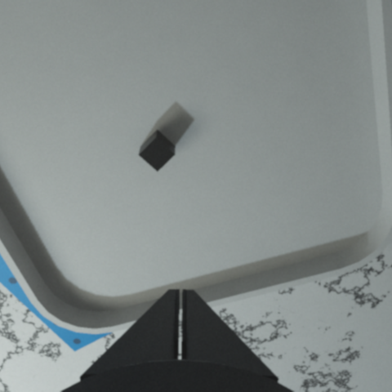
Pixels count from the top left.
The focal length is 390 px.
Of the pair the tray seen at (x=232, y=114) and the spot at (x=55, y=288), the one farther out is the spot at (x=55, y=288).
The 3D distance between the spot at (x=263, y=111) and the tray seen at (x=232, y=114) comes to 1in.
The straight-line distance between the spot at (x=276, y=22) and the cube seen at (x=157, y=150) is 5in.
